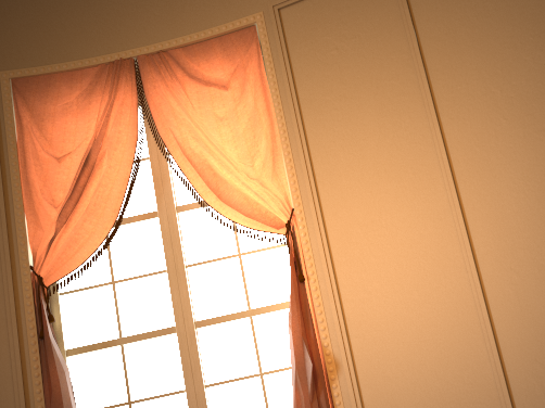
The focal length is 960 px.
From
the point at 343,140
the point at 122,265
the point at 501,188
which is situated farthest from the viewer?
the point at 122,265

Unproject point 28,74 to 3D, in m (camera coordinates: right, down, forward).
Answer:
(-1.25, -0.66, 5.11)

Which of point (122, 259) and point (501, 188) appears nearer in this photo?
point (501, 188)

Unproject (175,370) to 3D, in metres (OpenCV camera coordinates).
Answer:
(-0.47, 0.81, 4.69)

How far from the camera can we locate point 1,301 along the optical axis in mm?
4644

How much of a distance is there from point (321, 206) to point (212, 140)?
0.71 meters

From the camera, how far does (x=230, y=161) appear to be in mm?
4811

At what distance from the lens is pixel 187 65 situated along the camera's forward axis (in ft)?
16.5

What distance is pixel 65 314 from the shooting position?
4.88 m

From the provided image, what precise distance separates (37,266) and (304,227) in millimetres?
1305

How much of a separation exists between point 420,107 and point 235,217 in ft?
3.41

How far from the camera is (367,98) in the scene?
4606mm

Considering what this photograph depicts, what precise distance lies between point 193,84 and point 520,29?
1696 millimetres

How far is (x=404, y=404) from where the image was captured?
162 inches

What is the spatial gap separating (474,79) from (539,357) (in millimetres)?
1285

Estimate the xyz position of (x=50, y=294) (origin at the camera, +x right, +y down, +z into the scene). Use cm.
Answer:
(-106, 44, 467)

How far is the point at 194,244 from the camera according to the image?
491 cm

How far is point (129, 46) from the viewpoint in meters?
5.13

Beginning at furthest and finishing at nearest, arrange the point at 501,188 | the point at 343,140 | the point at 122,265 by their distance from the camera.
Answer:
the point at 122,265 → the point at 343,140 → the point at 501,188

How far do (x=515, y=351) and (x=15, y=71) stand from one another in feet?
9.55

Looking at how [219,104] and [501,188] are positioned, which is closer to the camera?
[501,188]

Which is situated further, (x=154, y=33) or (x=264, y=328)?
(x=154, y=33)

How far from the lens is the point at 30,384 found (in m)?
4.50
